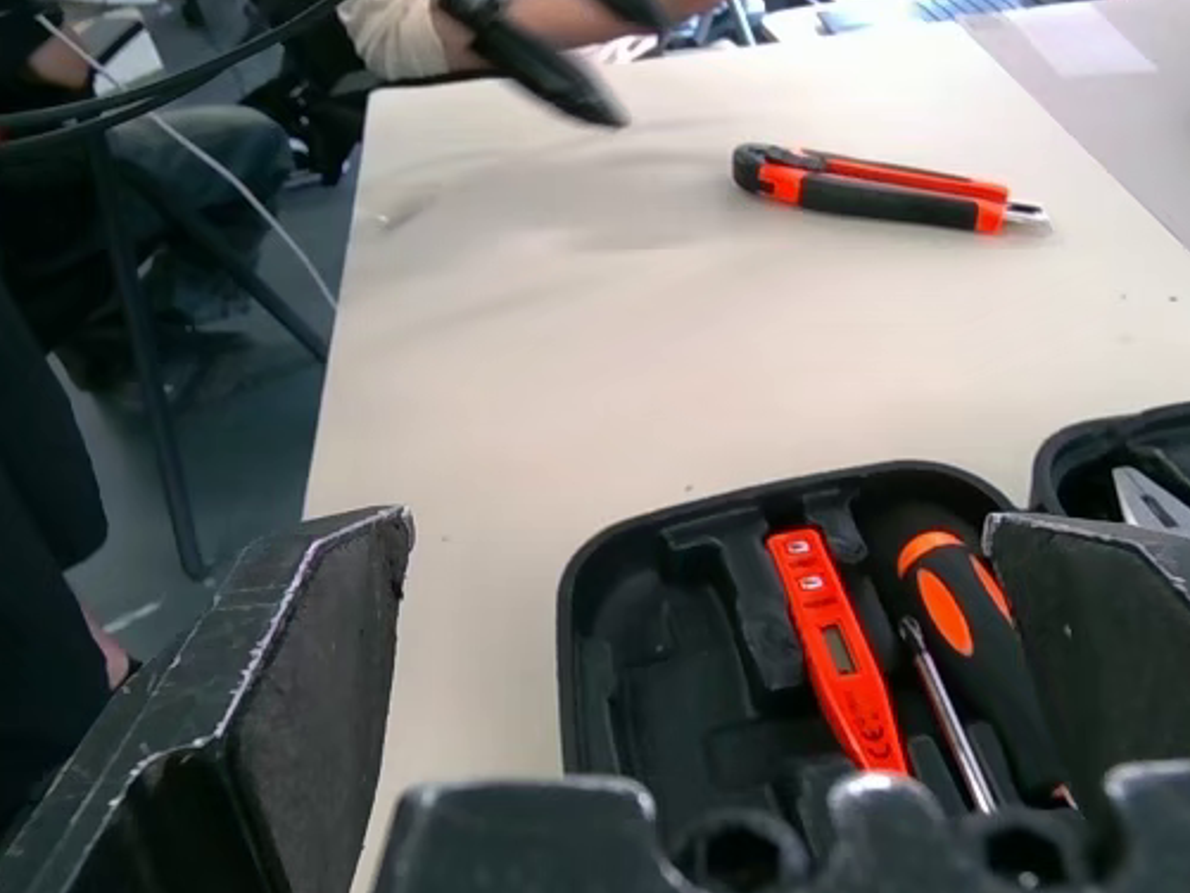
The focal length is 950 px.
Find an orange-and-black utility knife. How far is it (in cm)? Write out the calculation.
Location: (818, 181)
Endpoints: (733, 167), (1047, 219)
Apparent size = √((1047 − 733)² + (219 − 167)²) = 318 px
Real size ≈ 15.0 cm
Distance = focal length × real size / apparent size = 950 × 15.0 / 318 = 44.8 cm
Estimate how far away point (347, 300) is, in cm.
43.5
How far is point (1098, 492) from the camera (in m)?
0.291
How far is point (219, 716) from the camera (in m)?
0.059
